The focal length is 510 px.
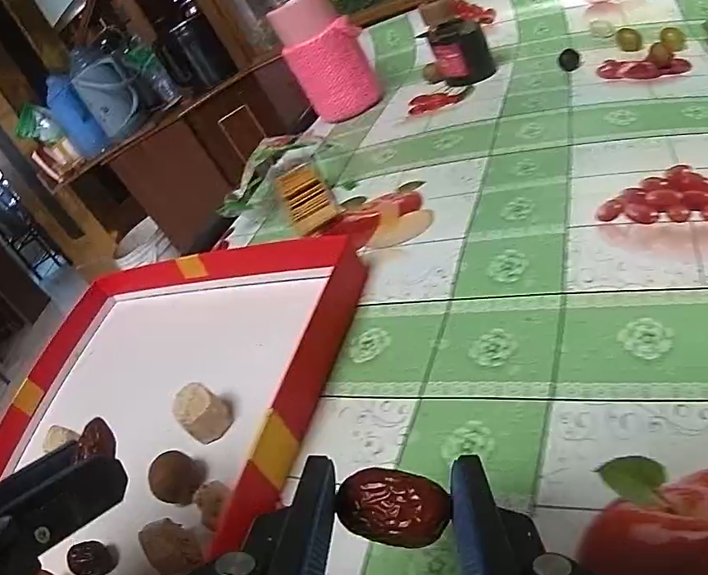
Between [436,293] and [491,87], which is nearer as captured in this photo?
[436,293]

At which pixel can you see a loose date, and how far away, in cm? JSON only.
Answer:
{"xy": [93, 557], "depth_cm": 20.2}

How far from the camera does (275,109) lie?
1484 millimetres

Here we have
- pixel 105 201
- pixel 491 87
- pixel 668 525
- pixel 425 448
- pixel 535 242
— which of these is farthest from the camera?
pixel 105 201

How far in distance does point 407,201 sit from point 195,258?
0.15 metres

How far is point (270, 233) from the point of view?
40.4cm

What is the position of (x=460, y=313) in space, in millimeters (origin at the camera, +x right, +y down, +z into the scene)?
(52, 12, 241)

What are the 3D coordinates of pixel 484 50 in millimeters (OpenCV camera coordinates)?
(123, -237, 447)

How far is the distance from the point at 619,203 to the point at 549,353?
107 mm

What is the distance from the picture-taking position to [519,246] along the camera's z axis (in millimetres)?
255

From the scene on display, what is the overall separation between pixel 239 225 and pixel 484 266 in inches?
10.07

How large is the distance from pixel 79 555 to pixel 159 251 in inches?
70.24

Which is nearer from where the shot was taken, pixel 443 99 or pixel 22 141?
pixel 443 99

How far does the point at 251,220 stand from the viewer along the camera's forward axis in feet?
1.44

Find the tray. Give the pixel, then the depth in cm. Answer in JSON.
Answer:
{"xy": [265, 260], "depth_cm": 31.9}

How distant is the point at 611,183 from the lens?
25.9 centimetres

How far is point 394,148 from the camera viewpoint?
41.7 centimetres

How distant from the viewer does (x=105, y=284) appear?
406 millimetres

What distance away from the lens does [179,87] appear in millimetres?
1427
